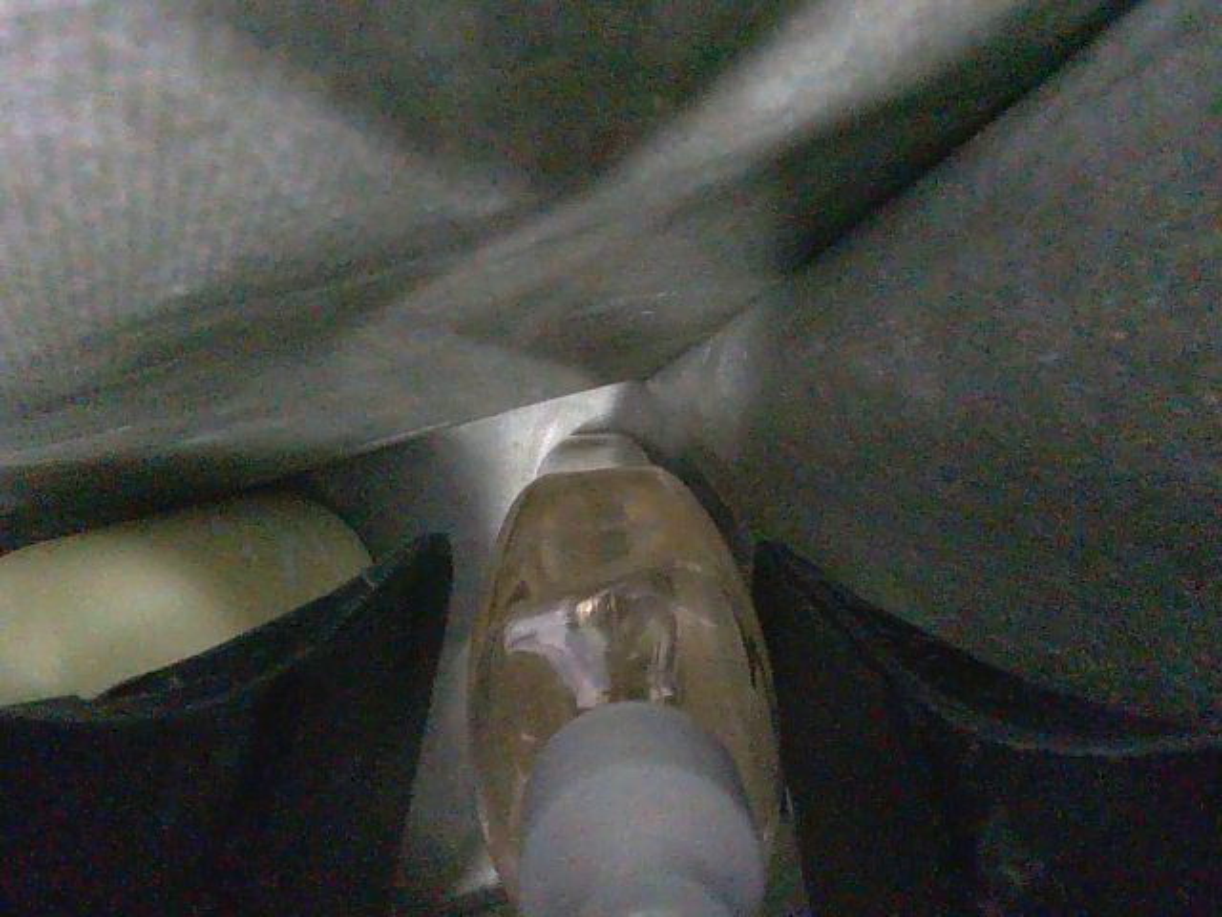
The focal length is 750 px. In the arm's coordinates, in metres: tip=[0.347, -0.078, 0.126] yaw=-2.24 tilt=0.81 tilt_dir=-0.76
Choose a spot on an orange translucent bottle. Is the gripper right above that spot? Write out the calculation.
Orange translucent bottle: at (621, 631)
Spot straight below the gripper: (615, 557)
Offset right in the image ≈ -0.003 m
Offset up in the image ≈ -0.002 m
Image right, in the arm's axes = (cos(yaw), sin(yaw)) = (cos(-2.24), sin(-2.24)) = (-0.620, -0.784)
Image up, in the arm's axes = (-sin(yaw), cos(yaw)) = (0.784, -0.620)
Move = offset right × image right + offset up × image up = -0.003 × (-0.620, -0.784) + (-0.002) × (0.784, -0.620) = (0.000, 0.004) m
Target = tip + move = (0.347, -0.078) + (0.000, 0.004) = (0.347, -0.074) m
Length of the move = √(0.000² + 0.004²) = 0.004 m
Lined up (within 0.02 m)? 0.004 < 0.02, so yes
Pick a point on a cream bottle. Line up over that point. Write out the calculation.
Cream bottle: at (163, 593)
Spot straight below the gripper: (615, 557)
Offset right in the image ≈ -0.091 m
Offset up in the image ≈ -0.007 m
Image right, in the arm's axes = (cos(yaw), sin(yaw)) = (cos(-2.24), sin(-2.24)) = (-0.620, -0.784)
Image up, in the arm's axes = (-sin(yaw), cos(yaw)) = (0.784, -0.620)
Move = offset right × image right + offset up × image up = -0.091 × (-0.620, -0.784) + (-0.007) × (0.784, -0.620) = (0.051, 0.076) m
Target = tip + move = (0.347, -0.078) + (0.051, 0.076) = (0.398, -0.002) m
Length of the move = √(0.051² + 0.076²) = 0.092 m
Lined up before moving (within 0.02 m)? 0.092 ≥ 0.02, so no
